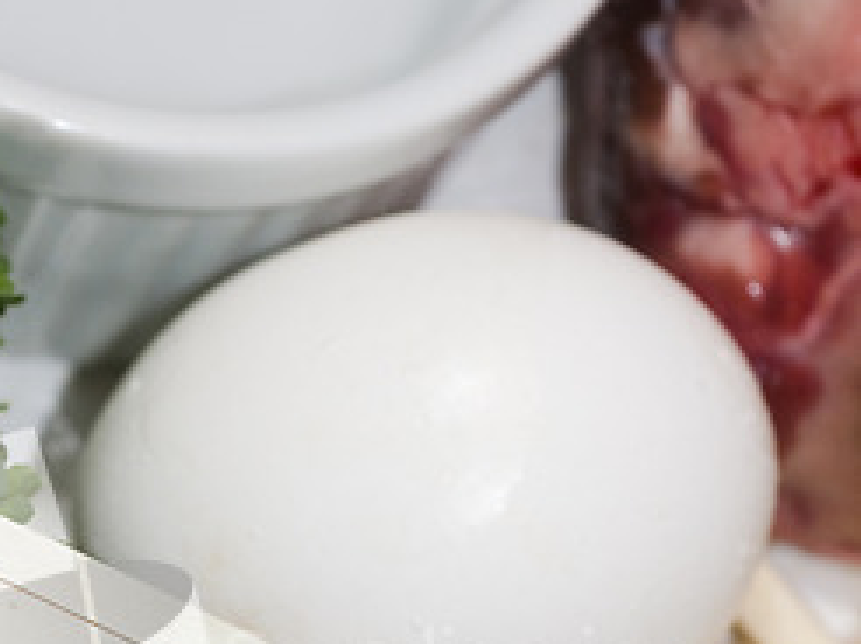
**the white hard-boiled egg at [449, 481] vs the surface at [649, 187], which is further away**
Farther: the surface at [649, 187]

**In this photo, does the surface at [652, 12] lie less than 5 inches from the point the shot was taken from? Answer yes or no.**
No.

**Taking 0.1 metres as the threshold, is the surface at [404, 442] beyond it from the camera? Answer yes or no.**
Yes.

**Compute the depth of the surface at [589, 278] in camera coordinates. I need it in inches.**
Maybe 9.3 inches.

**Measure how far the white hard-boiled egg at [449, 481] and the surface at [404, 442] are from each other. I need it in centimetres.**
The distance is about 0.5 centimetres.

